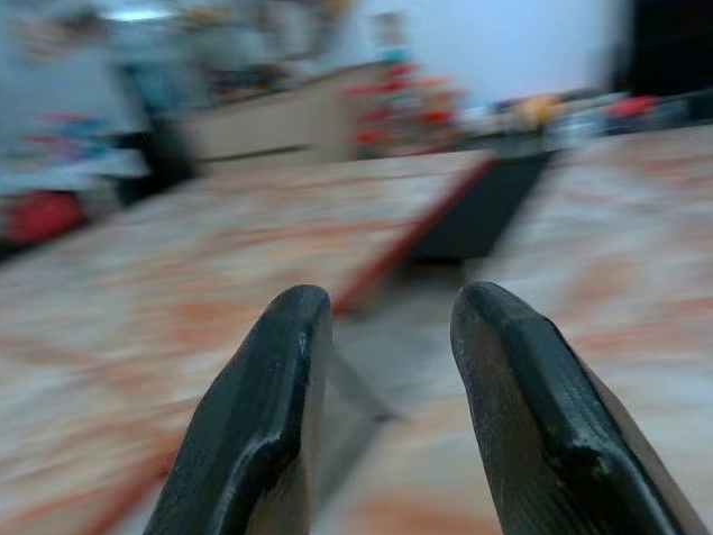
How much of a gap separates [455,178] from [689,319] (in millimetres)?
535

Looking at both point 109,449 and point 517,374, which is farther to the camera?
point 109,449

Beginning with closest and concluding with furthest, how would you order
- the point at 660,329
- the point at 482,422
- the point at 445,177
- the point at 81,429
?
the point at 482,422, the point at 660,329, the point at 81,429, the point at 445,177

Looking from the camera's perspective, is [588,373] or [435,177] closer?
[588,373]

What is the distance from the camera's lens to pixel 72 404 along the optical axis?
40.4 centimetres

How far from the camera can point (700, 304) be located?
317 mm

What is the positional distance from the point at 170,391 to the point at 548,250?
14.60 inches

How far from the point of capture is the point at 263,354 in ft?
0.22

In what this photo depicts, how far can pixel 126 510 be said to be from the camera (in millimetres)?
279

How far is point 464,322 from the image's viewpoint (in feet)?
0.32

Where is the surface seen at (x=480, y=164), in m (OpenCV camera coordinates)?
(0.226, -0.188, 0.832)

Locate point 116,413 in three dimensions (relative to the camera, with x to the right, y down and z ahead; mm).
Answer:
(-200, 121, 375)

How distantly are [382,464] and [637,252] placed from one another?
0.30 meters

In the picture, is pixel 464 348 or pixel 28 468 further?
pixel 28 468

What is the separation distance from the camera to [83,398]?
40.8 cm

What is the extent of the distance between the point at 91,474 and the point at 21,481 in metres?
0.06

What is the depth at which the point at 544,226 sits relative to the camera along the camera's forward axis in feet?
1.61

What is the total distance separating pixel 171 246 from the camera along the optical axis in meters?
0.86

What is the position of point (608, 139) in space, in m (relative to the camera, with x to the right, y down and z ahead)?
(0.467, -0.237, 0.835)

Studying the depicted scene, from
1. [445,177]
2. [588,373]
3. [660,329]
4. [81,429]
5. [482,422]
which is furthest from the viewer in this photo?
[445,177]

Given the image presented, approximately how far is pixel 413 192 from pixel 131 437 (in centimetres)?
58.4

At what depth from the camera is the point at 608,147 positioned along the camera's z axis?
810 millimetres

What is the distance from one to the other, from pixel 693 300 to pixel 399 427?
23.2 cm
